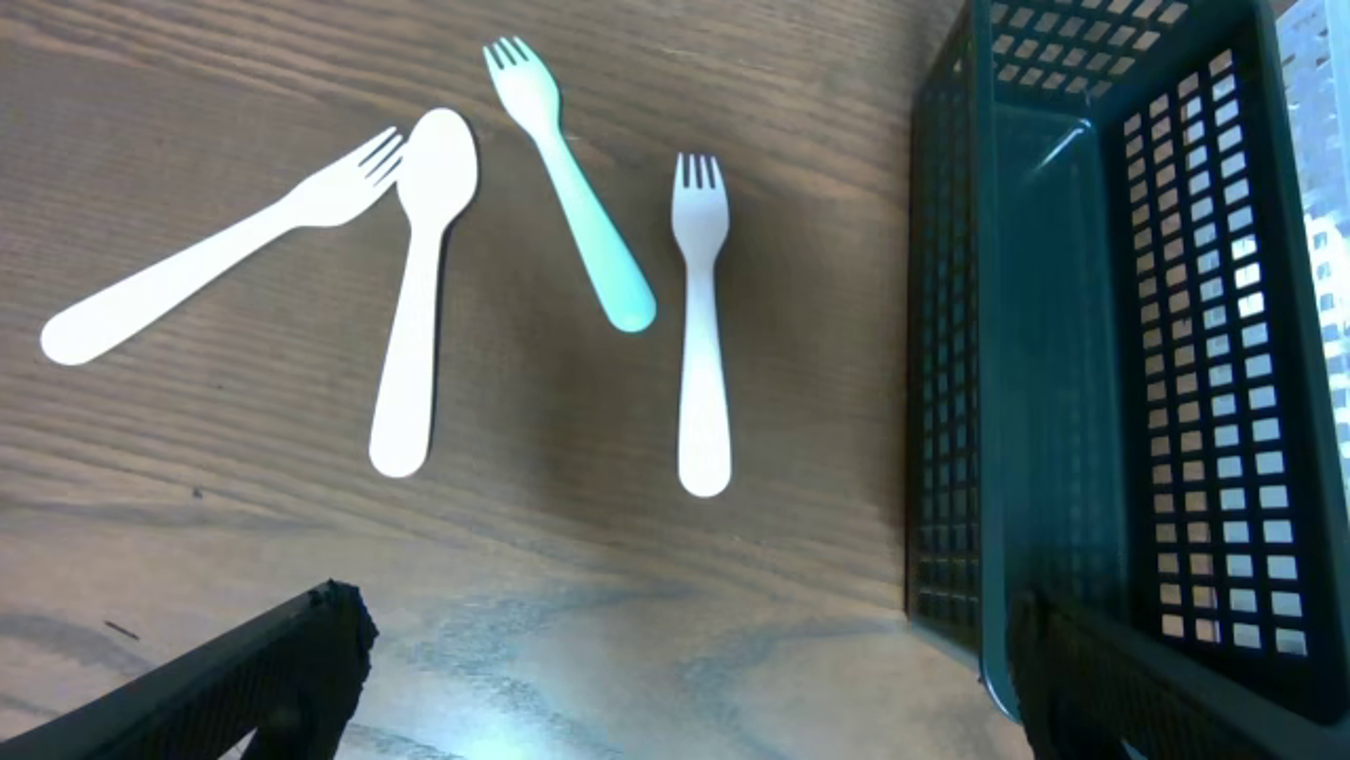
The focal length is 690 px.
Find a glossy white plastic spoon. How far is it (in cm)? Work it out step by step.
Location: (437, 176)
Opposite edges: (383, 473), (450, 109)
Size in the image = √((450 − 383)² + (473 − 109)²) = 370 px
True size ≈ 16.6 cm
Distance from the camera = focal length × true size ÷ size in the image = 690 × 16.6 ÷ 370 = 31.0 cm
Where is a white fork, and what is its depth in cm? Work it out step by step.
Location: (701, 214)
Opposite edges: (700, 157), (703, 496)
Size in the image = √((703 − 700)² + (496 − 157)²) = 339 px
True size ≈ 15.8 cm
Distance from the camera = focal length × true size ÷ size in the image = 690 × 15.8 ÷ 339 = 32.2 cm
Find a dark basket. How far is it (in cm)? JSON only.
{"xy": [1123, 467], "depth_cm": 31.0}
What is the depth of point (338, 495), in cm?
27.1
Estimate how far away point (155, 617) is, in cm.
25.3
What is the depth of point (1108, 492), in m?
0.308
